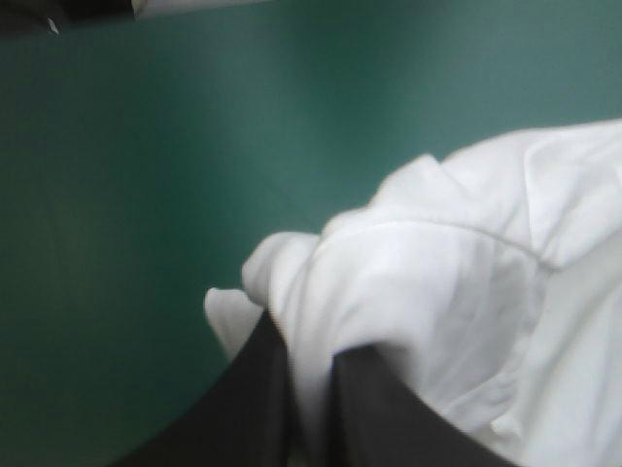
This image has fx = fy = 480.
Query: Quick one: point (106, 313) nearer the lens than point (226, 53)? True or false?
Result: true
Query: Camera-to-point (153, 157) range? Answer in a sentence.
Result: Along the camera's viewing axis, point (153, 157) is 488 mm out.
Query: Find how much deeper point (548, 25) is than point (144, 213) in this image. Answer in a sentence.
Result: Point (548, 25) sits deeper in the scene than point (144, 213), by 90 mm.
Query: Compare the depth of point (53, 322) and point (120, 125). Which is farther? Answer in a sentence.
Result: Of point (53, 322) and point (120, 125), the one farther from the camera is point (120, 125).
